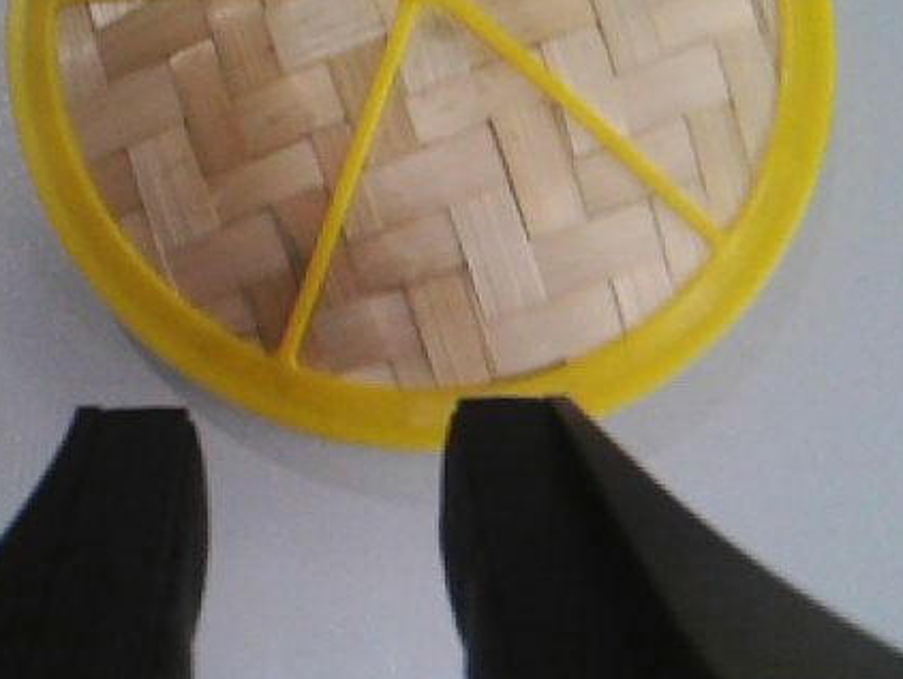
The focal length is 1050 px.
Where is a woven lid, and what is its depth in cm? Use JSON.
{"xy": [409, 43], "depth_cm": 25.9}
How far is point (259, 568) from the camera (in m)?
0.267
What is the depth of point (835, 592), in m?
0.264
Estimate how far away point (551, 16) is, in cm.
26.2
